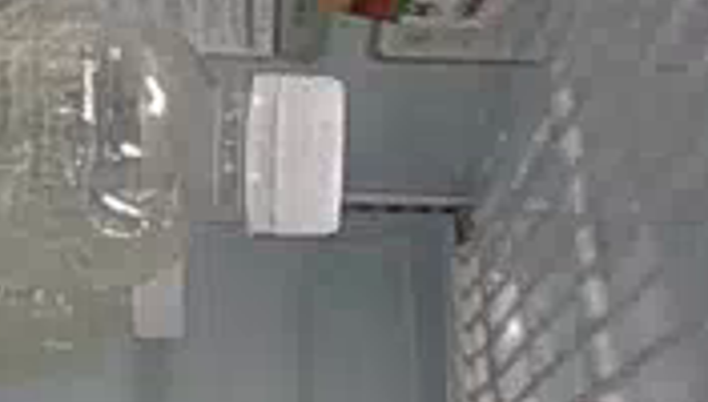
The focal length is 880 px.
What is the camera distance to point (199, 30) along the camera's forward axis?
318 mm

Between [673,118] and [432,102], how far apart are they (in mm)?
163

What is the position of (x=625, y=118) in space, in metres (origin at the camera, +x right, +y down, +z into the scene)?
(0.073, -0.023, 0.244)

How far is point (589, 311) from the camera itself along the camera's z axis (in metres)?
0.274

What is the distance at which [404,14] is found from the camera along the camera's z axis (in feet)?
1.000

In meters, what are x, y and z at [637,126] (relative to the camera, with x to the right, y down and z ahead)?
(0.074, -0.020, 0.235)

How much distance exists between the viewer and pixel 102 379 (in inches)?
17.36

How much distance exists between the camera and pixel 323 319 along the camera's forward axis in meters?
0.464

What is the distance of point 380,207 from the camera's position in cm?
45.6

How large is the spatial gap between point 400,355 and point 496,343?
8.6 cm

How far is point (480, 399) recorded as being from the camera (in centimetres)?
41.5

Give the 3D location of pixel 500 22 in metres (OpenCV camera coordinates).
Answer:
(0.052, -0.065, 0.315)

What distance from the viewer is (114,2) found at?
0.302 m

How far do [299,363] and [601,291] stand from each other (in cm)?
22.1

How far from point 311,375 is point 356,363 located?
0.077 feet

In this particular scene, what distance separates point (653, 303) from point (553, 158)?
92 mm

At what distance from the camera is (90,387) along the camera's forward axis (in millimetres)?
438
